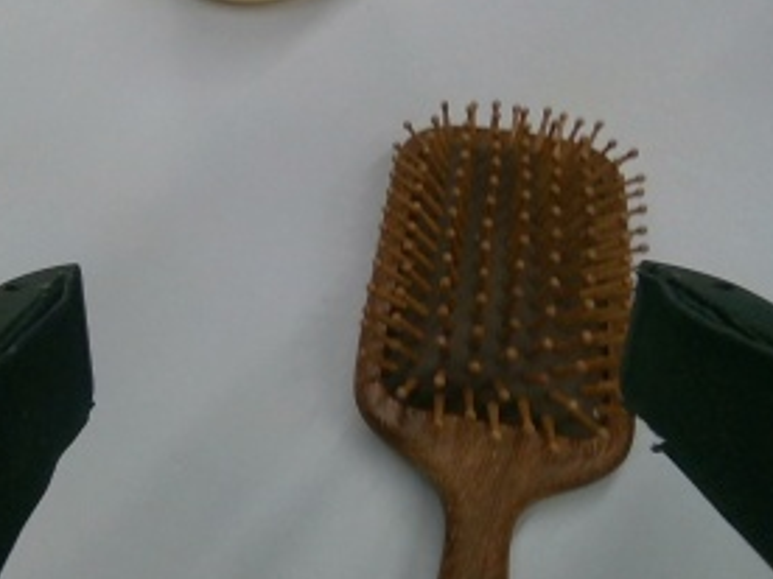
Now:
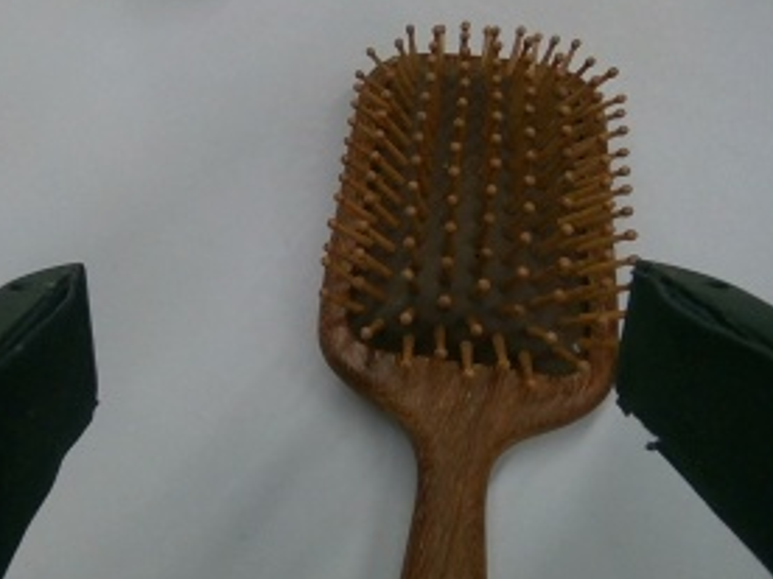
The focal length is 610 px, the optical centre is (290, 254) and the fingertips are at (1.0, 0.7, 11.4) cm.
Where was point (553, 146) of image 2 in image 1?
[577, 223]
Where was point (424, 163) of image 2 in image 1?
[457, 236]
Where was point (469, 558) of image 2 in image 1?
out of view
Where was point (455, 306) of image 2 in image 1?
[484, 371]
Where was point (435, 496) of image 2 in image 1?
[462, 549]
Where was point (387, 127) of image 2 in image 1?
[423, 198]
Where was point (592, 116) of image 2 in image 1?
[614, 194]
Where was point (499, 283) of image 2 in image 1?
[526, 351]
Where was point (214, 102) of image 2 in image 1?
[258, 162]
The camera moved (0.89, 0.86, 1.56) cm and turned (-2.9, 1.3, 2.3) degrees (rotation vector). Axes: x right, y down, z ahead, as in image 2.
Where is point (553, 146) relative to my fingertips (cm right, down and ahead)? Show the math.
Same point in image 1: (577, 223)
Lens distortion: small
With the camera's turn undone = (577, 223) rotated by (2.9, -1.3, -2.3) degrees = (559, 181)
Shift in y = 181 - 146 = 35 px
Pixels from centre = 181 - 254 = -73 px
Depth = (focal length · move down - pixels from centre · move ahead) / shift = (610 · 0.86 - (-73) · 1.56) / 35 = (524.6 - (-113.88)) / 35 = 638.48 / 35 = 18.2 cm
Right of the camera = (x - centre x) · depth / focal length = (553 - 290) · 18.2 / 610 = 7.8 cm
Down from the camera = (y - centre y) · depth / focal length = (146 - 254) · 18.2 / 610 = -3.2 cm
From the fingertips = (right, down, depth) - fingertips = (7.8, -3.2, 18.2) - (1.0, 0.7, 11.4) = (6.8, -3.9, 6.8) cm
Is that point where the fingertips would close? no
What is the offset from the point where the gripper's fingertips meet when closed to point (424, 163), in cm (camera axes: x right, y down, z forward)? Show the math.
Same point in image 1: (457, 236)
Lens distortion: small
With the camera's turn undone = (457, 236) rotated by (2.9, -1.3, -2.3) degrees = (441, 199)
Shift in y = 199 - 163 = 36 px
Pixels from centre = 199 - 254 = -55 px
Depth = (focal length · move down - pixels from centre · move ahead) / shift = (610 · 0.86 - (-55) · 1.56) / 36 = (524.6 - (-85.8)) / 36 = 610.4 / 36 = 17.0 cm
Right of the camera = (x - centre x) · depth / focal length = (424 - 290) · 17.0 / 610 = 3.7 cm
Down from the camera = (y - centre y) · depth / focal length = (163 - 254) · 17.0 / 610 = -2.5 cm
From the fingertips = (right, down, depth) - fingertips = (3.7, -2.5, 17.0) - (1.0, 0.7, 11.4) = (2.7, -3.2, 5.6) cm
Is that point where the fingertips would close? no
